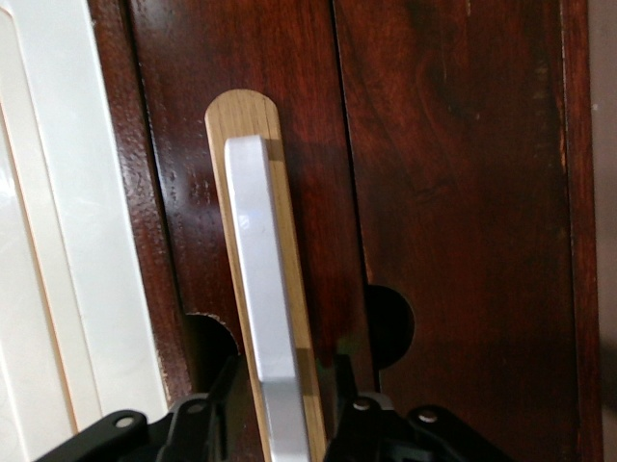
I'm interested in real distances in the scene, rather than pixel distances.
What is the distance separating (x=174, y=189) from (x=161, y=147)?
17 mm

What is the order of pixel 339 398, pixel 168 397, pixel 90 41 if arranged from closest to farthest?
pixel 339 398
pixel 90 41
pixel 168 397

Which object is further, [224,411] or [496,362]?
[496,362]

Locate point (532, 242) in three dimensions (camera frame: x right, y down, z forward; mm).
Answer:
(102, 3, 171)

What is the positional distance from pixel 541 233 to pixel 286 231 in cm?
11.7

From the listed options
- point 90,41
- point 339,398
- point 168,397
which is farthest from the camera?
point 168,397

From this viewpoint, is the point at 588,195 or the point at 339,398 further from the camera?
the point at 588,195

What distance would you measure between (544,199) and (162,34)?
0.18 m

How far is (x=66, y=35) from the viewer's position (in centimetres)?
14.3

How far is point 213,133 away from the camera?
0.15 meters

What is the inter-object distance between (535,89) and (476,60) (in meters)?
0.03

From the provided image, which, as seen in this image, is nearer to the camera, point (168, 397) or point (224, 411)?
point (224, 411)

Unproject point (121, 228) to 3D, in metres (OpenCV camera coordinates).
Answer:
(-0.079, -0.003, 0.155)

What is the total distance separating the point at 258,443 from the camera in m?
0.17

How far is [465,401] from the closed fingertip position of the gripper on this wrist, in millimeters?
92

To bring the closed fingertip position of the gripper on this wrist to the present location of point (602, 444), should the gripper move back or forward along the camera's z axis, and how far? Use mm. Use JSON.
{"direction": "forward", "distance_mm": 23}

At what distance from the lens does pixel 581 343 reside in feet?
0.59

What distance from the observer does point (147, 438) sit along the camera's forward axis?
107 millimetres

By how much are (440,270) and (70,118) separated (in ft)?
0.55

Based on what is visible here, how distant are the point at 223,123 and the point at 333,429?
0.14 meters

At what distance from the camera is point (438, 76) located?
0.16 metres

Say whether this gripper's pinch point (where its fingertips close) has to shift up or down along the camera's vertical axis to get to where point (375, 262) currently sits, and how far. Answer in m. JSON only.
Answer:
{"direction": "up", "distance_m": 0.041}

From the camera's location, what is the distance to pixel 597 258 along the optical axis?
173 millimetres

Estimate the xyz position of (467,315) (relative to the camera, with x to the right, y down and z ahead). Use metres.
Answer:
(0.072, 0.037, 0.173)

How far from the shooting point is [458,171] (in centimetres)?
16.3

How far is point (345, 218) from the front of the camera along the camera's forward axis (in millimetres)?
161

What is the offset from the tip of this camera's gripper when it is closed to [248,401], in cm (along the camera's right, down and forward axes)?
(-1.6, 2.2, 0.3)
